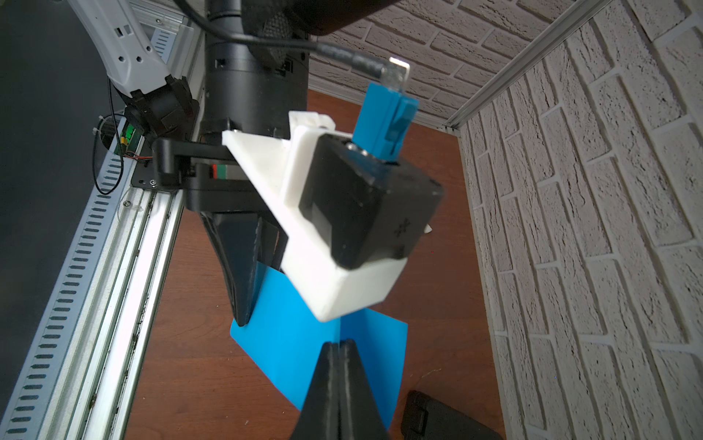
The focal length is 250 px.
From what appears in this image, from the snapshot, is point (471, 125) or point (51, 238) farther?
point (471, 125)

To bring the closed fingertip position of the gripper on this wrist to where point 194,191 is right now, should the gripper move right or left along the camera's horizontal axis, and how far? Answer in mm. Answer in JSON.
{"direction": "left", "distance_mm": 77}

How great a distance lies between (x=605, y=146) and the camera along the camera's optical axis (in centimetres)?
47.1

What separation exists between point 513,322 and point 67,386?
0.83m

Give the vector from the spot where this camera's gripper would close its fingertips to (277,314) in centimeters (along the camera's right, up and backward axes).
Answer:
(-3.9, -0.5, -5.6)

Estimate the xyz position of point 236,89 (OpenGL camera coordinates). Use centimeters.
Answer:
(-5.2, 6.0, -12.4)

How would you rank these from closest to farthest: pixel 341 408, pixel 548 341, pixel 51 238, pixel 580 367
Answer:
pixel 341 408 → pixel 51 238 → pixel 580 367 → pixel 548 341

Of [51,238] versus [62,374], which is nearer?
[62,374]

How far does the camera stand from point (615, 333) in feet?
1.40

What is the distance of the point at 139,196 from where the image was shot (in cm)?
42.8

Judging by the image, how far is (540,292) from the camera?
54.4cm

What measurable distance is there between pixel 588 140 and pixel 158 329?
0.85m

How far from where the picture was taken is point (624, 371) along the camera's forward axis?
414 mm

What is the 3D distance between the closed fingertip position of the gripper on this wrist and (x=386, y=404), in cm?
2.7

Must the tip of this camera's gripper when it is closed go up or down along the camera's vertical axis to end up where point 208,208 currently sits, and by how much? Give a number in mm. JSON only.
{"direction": "up", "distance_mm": 55}

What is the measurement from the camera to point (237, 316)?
17.4 cm

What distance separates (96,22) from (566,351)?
901mm

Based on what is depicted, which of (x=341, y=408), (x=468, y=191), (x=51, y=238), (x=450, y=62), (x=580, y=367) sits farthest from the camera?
(x=468, y=191)

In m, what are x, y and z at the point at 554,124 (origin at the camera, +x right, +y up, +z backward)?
(0.490, 0.196, -0.560)

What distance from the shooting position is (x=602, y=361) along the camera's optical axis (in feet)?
1.44

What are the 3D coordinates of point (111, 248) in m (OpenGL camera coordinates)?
(-0.366, -0.047, -0.394)

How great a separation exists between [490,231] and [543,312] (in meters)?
0.21

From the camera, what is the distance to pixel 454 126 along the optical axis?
83.6 cm

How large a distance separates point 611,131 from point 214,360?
809 mm

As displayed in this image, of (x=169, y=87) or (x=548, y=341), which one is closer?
(x=169, y=87)

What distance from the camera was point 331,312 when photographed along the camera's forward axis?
0.07m

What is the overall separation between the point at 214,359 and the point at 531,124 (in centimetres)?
82.7
